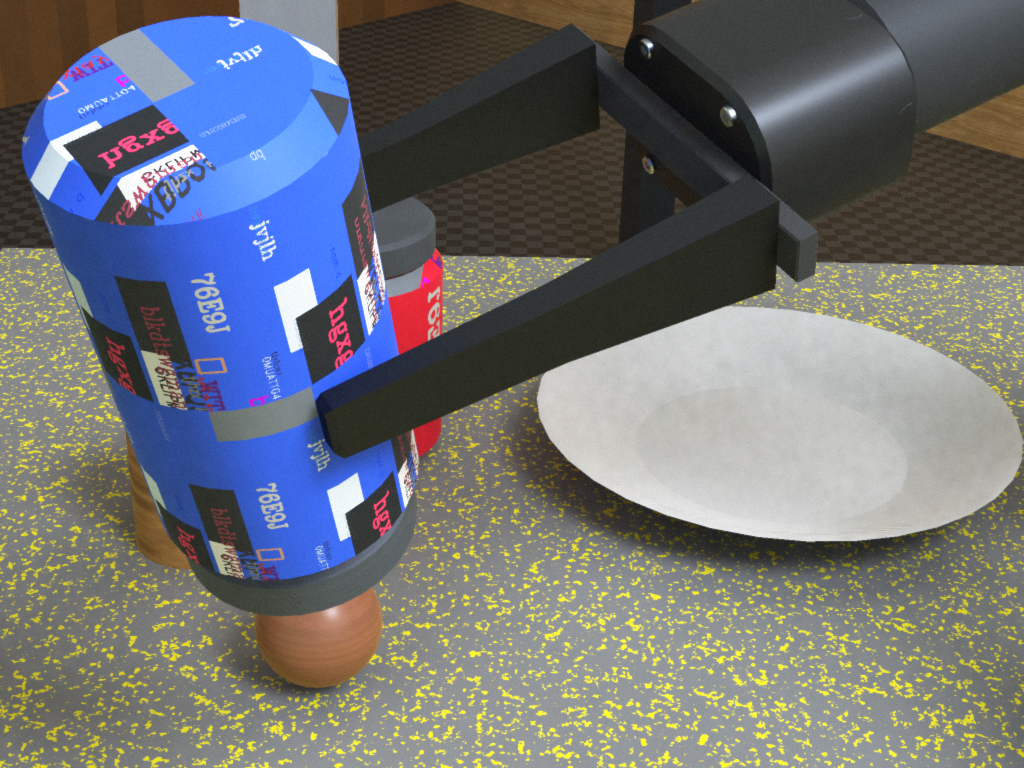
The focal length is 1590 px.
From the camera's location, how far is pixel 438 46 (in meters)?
3.909

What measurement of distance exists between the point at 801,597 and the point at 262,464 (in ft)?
1.001

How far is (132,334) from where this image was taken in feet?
1.032

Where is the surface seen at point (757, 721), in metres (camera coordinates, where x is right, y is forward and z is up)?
(0.082, 0.527, -0.112)

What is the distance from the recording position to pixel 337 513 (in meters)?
0.359

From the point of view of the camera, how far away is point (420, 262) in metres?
0.625

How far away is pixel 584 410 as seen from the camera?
683 mm

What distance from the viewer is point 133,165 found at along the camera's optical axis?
29.4cm

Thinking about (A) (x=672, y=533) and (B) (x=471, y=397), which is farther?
(A) (x=672, y=533)

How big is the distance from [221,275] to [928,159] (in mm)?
3153

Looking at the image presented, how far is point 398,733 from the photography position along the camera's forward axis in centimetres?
51.7

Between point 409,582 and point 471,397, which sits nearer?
point 471,397

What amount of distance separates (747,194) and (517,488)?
313mm

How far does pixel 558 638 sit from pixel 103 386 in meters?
0.270

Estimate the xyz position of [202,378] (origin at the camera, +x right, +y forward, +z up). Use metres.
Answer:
(-0.062, 0.320, 0.001)

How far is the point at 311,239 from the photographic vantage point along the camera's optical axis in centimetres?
30.7

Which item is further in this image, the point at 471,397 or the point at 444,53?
the point at 444,53
